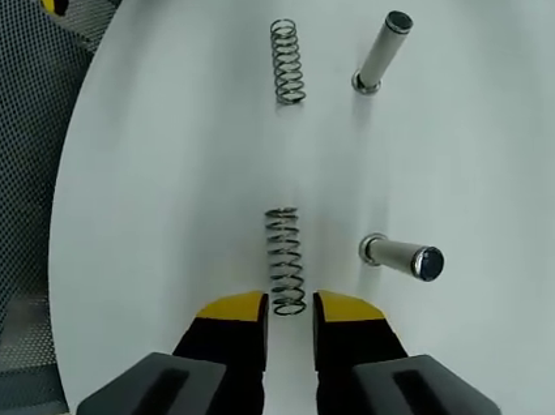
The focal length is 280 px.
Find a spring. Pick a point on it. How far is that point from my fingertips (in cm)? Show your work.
Where the fingertips would meet: pixel (288, 303), depth: about 12.5 cm
Spring: pixel (284, 249), depth: about 13.0 cm
Ahead = object depth - fingertip depth = 13.0 - 12.5 = 0.5 cm
Right of the fingertips: about -0.2 cm
Down from the fingertips: about -2.7 cm
Straight-line distance = sqrt(ahead^2 + right^2 + down^2) = sqrt(0.5^2 + (-0.2)^2 + (-2.7)^2) = 2.8 cm
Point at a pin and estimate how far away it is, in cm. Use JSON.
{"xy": [402, 255], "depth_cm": 8.6}
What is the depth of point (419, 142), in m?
0.141
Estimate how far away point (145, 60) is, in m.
0.152
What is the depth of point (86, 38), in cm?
18.5
